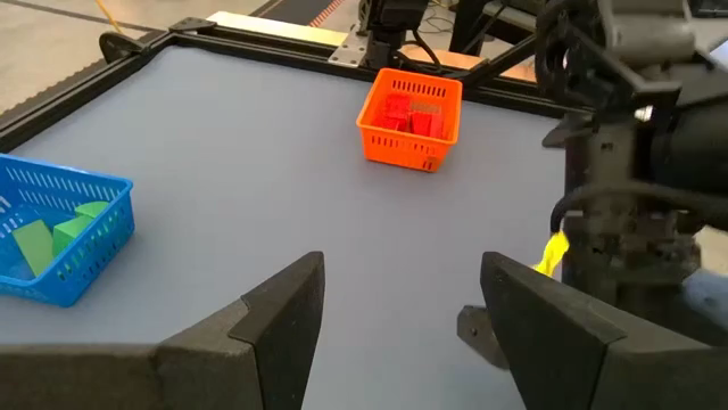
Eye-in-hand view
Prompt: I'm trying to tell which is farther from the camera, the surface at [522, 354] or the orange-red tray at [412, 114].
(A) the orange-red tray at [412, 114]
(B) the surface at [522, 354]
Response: (A) the orange-red tray at [412, 114]

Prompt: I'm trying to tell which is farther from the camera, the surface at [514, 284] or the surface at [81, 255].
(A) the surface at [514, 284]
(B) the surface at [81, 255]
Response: (B) the surface at [81, 255]

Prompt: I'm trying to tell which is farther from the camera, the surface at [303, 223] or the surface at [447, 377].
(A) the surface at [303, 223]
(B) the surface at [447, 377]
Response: (A) the surface at [303, 223]

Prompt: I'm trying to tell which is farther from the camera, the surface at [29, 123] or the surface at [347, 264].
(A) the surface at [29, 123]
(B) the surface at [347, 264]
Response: (A) the surface at [29, 123]

